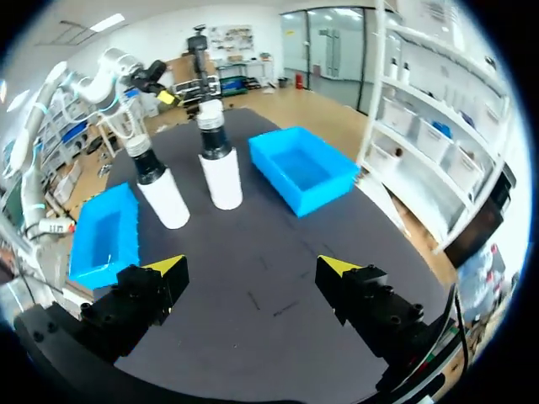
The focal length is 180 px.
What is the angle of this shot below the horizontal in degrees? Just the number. 49
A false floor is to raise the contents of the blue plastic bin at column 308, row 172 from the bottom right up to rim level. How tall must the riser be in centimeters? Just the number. 7
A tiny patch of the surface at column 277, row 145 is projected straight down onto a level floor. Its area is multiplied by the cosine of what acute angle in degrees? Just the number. 84
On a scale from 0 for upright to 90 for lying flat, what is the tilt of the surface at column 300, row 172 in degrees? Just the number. 89
